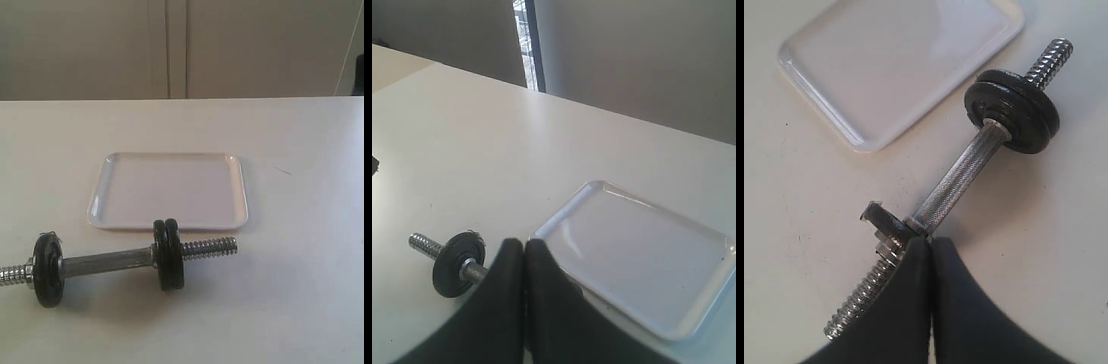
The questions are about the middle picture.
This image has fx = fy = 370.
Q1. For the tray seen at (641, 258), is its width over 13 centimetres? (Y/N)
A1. Y

